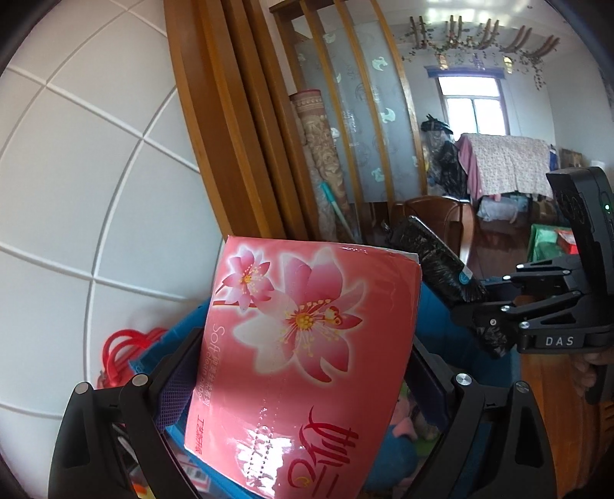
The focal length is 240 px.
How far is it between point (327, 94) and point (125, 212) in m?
1.28

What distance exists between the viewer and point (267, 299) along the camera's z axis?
0.09 metres

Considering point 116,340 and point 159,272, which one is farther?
point 159,272

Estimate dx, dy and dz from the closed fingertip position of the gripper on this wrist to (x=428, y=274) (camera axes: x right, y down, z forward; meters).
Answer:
(0.099, -0.025, 0.037)

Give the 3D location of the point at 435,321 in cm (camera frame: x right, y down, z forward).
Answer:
(24.4, 10.9, 37.9)

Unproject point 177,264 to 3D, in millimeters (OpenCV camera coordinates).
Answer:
(-397, 7, 676)

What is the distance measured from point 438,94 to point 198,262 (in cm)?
429.0

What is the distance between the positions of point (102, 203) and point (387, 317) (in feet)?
2.28

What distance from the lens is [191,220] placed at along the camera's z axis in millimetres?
714

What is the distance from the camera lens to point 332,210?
3.883ft

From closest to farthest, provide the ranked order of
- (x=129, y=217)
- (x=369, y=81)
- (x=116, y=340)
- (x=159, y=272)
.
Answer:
1. (x=116, y=340)
2. (x=129, y=217)
3. (x=159, y=272)
4. (x=369, y=81)

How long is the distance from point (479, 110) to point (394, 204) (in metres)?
3.65

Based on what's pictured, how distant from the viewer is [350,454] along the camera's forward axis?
6.2 cm

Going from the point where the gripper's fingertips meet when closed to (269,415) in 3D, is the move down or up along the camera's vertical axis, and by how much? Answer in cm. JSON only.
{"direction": "down", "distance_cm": 2.1}

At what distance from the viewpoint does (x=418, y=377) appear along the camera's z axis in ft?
0.27

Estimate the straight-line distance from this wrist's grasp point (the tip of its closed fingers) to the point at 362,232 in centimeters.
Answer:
149.2

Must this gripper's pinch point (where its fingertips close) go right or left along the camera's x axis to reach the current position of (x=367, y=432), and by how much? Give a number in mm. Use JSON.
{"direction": "right", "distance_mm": 23}

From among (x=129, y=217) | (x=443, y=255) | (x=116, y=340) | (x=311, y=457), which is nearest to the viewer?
(x=311, y=457)

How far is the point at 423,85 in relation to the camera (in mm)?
2743

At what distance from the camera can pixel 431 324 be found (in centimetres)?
38.6

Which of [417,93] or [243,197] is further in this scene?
[417,93]

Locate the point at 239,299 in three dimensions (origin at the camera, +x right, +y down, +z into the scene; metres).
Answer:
(-0.026, 0.015, 0.093)

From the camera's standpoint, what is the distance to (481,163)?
2333 mm

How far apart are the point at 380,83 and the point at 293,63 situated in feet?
1.85

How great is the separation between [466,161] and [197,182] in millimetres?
3447

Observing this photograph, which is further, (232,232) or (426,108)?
(426,108)

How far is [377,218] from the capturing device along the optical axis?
63.24 inches
